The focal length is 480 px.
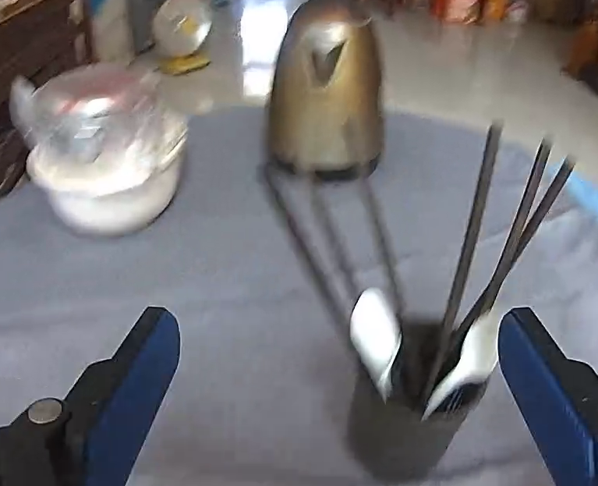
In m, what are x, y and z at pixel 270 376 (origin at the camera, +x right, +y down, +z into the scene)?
(-0.022, 0.099, 0.348)

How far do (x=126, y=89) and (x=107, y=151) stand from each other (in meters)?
0.062

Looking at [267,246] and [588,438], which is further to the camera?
[267,246]

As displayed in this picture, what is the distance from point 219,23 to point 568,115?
222.4 cm

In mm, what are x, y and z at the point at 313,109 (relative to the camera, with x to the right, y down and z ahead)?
(15, -138, 485)

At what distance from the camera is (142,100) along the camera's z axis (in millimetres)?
412

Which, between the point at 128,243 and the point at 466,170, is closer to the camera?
the point at 128,243

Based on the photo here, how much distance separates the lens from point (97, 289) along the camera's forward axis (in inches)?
15.88

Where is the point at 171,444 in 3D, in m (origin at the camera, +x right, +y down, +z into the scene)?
(-0.087, 0.138, 0.298)

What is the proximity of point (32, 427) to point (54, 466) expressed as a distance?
0.037 ft

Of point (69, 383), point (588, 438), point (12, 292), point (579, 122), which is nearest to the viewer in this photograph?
point (588, 438)

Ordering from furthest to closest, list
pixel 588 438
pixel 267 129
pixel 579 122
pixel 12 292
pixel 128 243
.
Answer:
pixel 579 122
pixel 267 129
pixel 128 243
pixel 12 292
pixel 588 438

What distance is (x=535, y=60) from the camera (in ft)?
8.735

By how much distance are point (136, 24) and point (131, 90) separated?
2.194m

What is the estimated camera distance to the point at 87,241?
0.449m

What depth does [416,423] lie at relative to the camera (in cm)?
23.2

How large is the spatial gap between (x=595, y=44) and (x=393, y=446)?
2.915 metres

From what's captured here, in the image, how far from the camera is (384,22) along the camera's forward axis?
308.8 centimetres

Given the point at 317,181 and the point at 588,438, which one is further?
the point at 317,181

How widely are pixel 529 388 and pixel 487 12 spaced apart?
13.231 feet

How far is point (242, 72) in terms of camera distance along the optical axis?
7.292ft

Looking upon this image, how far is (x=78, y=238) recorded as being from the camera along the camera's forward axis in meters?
0.451

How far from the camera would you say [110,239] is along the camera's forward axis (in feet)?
1.487
